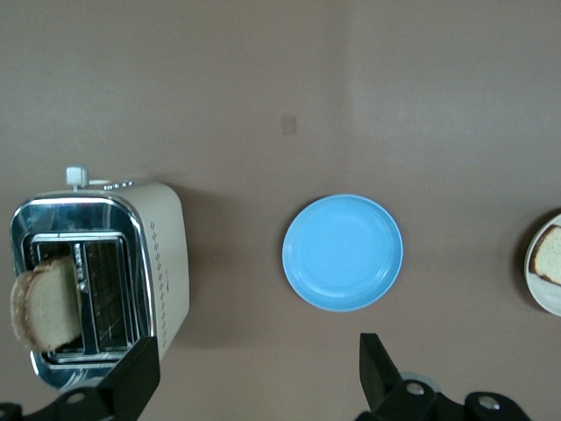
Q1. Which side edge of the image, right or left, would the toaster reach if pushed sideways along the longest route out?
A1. right

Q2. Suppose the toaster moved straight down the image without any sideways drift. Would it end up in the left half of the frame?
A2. yes

